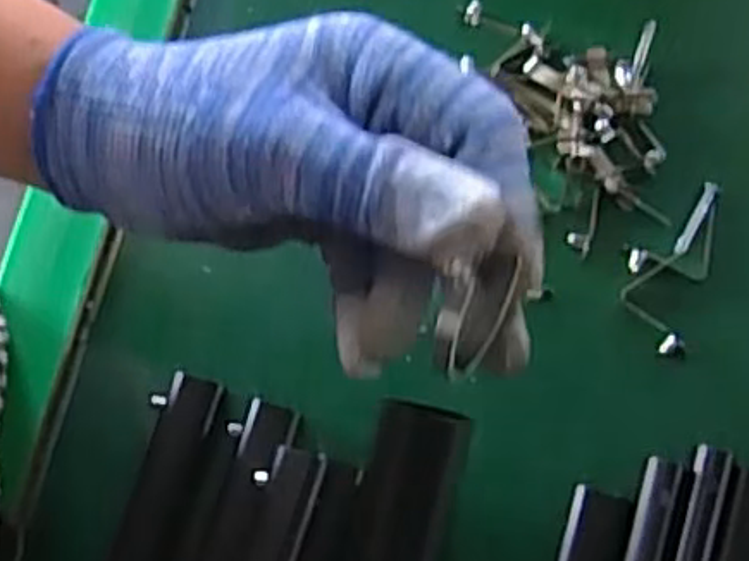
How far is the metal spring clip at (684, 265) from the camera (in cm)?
44.8
